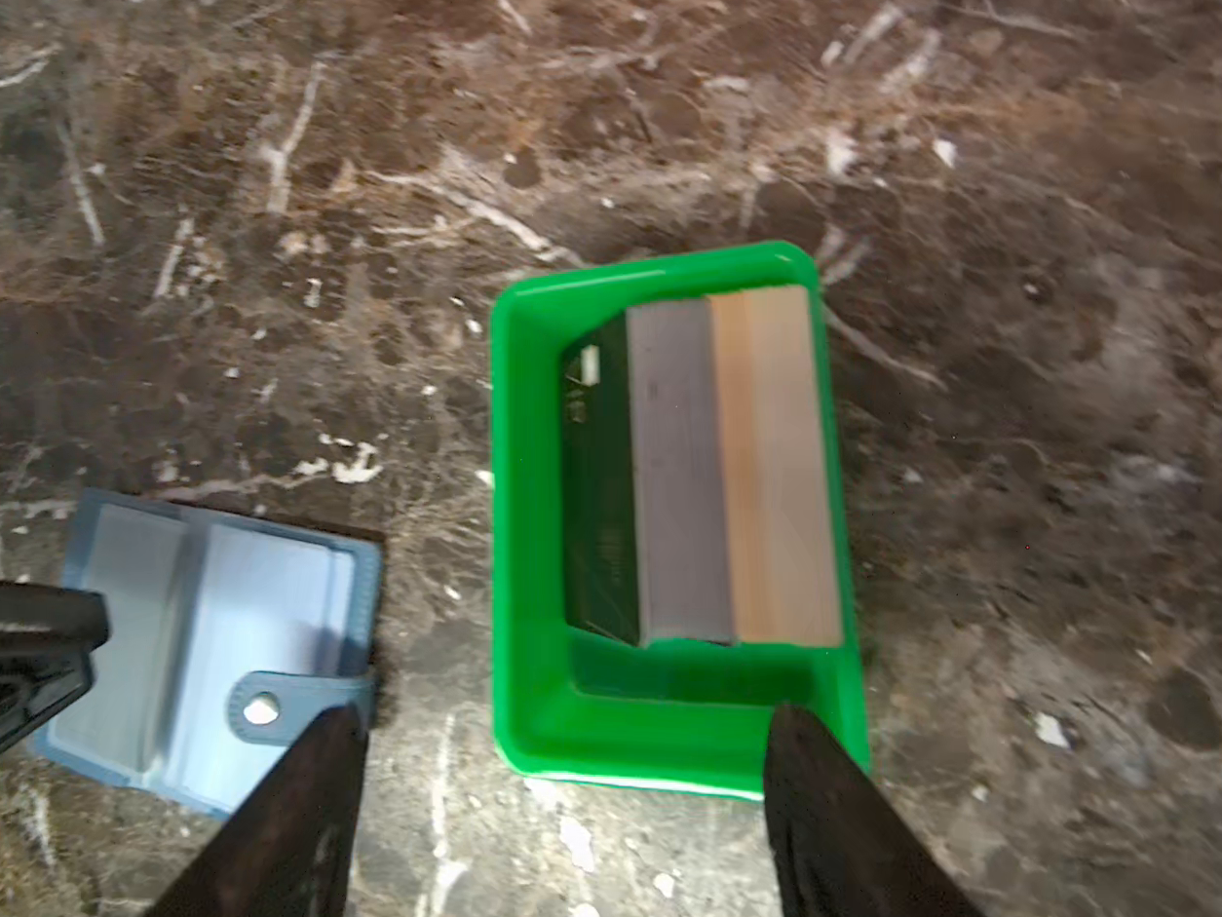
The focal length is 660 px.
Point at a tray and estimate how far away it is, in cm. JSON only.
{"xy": [676, 759], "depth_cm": 17.0}
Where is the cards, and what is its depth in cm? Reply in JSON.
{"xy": [703, 469], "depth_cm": 17.3}
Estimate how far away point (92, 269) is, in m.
0.334
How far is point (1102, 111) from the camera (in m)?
0.195
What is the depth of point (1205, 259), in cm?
18.0
